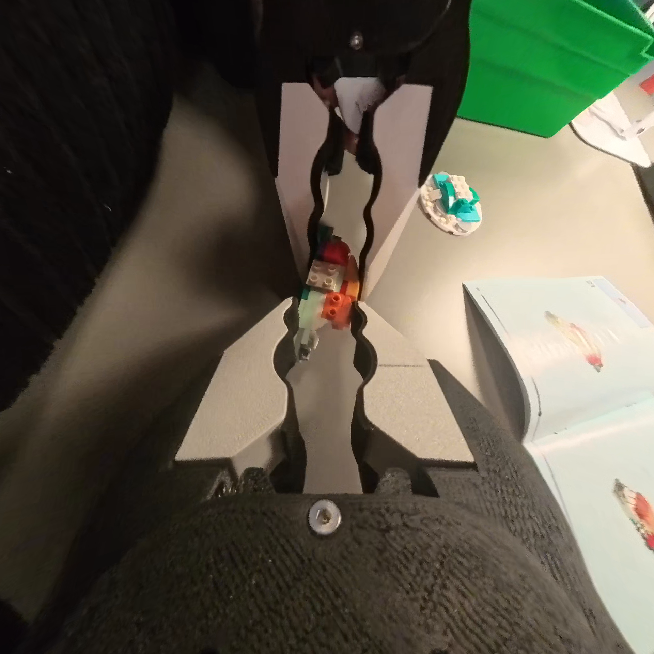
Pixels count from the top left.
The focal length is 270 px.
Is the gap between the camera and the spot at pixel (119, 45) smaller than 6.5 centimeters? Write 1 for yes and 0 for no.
0

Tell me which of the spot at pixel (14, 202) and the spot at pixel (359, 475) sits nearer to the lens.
spot at pixel (14, 202)

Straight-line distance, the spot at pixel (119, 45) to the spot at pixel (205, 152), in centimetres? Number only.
7.6

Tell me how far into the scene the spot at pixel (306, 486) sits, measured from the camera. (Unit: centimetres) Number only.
13.7

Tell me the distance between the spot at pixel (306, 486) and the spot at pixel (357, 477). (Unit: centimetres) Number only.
2.8

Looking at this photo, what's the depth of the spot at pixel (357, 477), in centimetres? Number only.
14.6

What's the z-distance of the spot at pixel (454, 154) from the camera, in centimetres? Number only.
27.6

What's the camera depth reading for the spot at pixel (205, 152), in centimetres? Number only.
18.5

